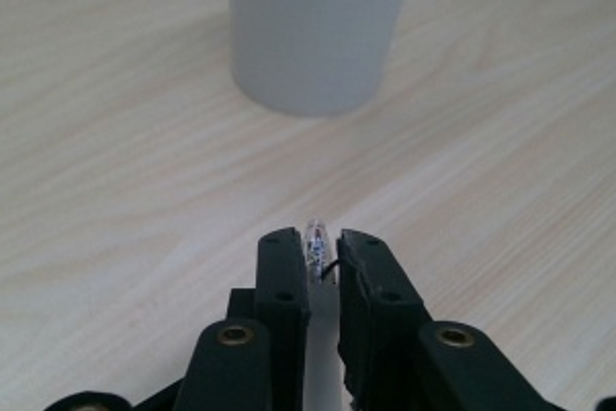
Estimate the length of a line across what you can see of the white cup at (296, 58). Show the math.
Real span ≈ 7.6 cm
Endpoints: (232, 58), (385, 58)
Span in pixels = 385 − 232 = 153 px
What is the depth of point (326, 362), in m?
0.10
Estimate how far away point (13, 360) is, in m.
0.15
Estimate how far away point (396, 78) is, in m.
0.25
